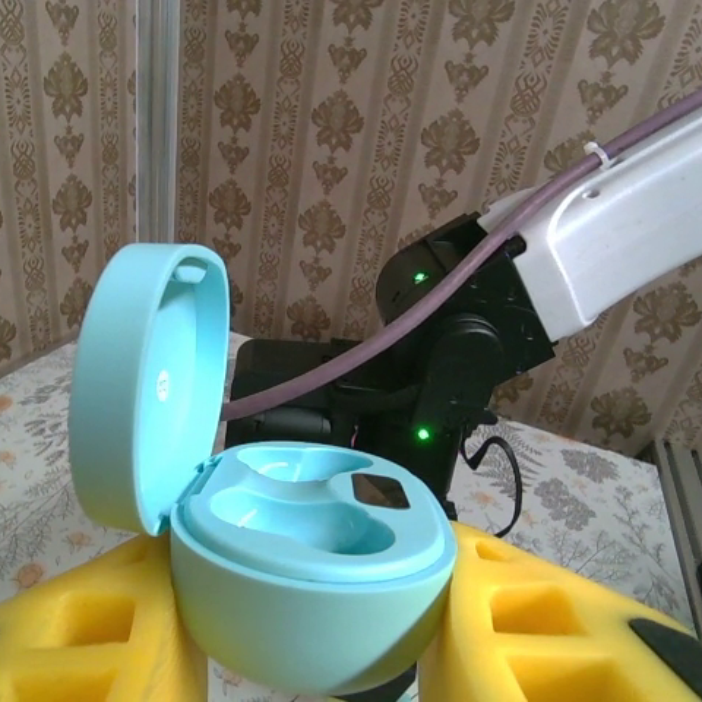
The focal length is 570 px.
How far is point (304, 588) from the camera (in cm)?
6.1
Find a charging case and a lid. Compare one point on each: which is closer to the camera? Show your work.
Charging case: pixel (312, 588), depth ≈ 6.1 cm
Lid: pixel (168, 364), depth ≈ 9.9 cm
Depths: 6.1 < 9.9
Closer to the camera: charging case
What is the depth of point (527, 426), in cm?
68.3
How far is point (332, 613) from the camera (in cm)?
6.1
